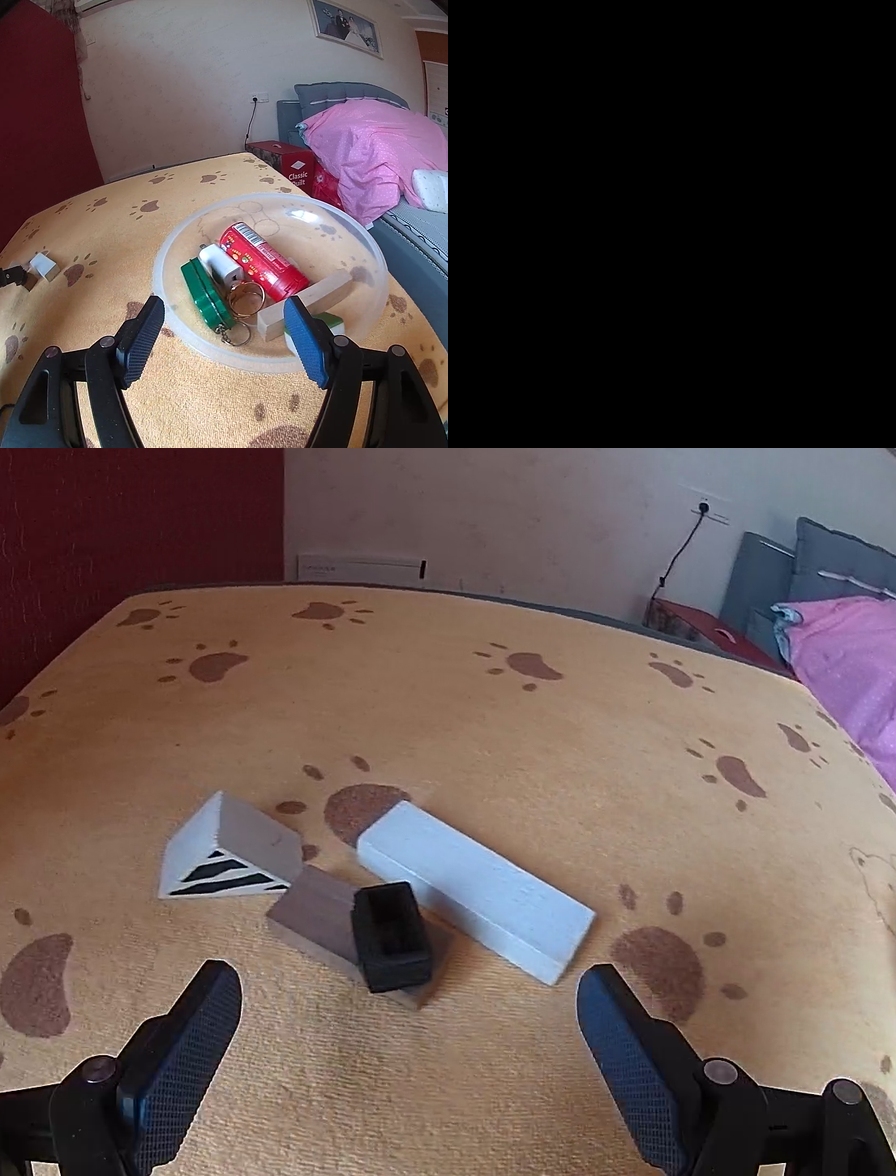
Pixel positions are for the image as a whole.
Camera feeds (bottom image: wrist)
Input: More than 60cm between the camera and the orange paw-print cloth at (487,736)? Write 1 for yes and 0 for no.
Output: 0
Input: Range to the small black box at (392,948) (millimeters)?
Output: roughly 132mm
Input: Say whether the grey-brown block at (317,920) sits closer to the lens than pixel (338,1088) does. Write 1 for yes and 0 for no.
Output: 0
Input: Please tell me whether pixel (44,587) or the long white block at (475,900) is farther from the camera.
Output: pixel (44,587)
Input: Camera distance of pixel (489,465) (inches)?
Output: roughly 48.9in
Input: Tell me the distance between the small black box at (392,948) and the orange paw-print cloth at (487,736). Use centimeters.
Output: roughly 16.5cm
